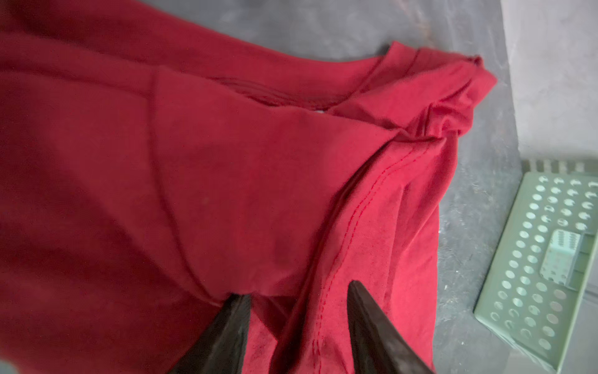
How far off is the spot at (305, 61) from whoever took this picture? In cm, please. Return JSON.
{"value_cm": 9.5}
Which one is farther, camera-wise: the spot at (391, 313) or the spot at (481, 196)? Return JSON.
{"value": "spot at (481, 196)"}
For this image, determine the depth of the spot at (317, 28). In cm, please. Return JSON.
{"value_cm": 9.8}
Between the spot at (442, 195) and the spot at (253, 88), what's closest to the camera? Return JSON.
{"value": "spot at (253, 88)"}
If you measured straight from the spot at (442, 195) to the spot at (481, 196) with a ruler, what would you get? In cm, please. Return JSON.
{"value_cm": 13.2}
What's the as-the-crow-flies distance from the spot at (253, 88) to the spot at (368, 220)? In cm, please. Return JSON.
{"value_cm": 9.4}
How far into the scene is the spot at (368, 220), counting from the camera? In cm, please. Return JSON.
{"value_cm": 12.8}
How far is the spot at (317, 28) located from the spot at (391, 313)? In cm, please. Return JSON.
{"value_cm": 18.6}
